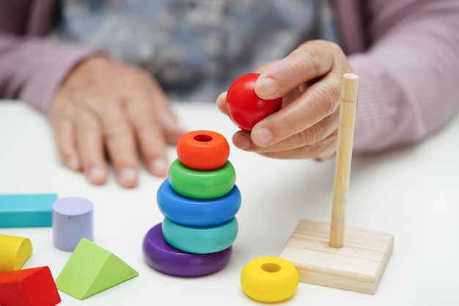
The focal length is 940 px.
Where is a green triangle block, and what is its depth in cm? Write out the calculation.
Location: (92, 271)
Edges: (56, 279), (127, 264)
Size in the image = sqrt((127 - 56)^2 + (279 - 264)^2) = 73 px
True size: about 5.2 cm
Distance = focal length * true size / size in the image = 940 * 5.2 / 73 = 67.0 cm
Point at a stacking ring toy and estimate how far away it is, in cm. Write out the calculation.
Location: (180, 257)
Edges: (142, 248), (223, 267)
Size in the image = sqrt((223 - 142)^2 + (267 - 248)^2) = 83 px
True size: about 6.1 cm
Distance = focal length * true size / size in the image = 940 * 6.1 / 83 = 69.1 cm
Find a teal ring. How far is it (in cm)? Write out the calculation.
Location: (200, 236)
Edges: (163, 235), (235, 237)
Size in the image = sqrt((235 - 163)^2 + (237 - 235)^2) = 72 px
True size: about 5.3 cm
Distance = focal length * true size / size in the image = 940 * 5.3 / 72 = 69.2 cm
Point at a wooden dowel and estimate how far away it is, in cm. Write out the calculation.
Location: (343, 158)
Edges: (336, 246), (350, 73)
Size in the image = sqrt((350 - 336)^2 + (246 - 73)^2) = 174 px
True size: about 13.1 cm
Distance = focal length * true size / size in the image = 940 * 13.1 / 174 = 70.8 cm
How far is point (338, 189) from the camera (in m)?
0.71
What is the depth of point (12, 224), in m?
0.75
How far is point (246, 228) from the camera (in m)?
0.76
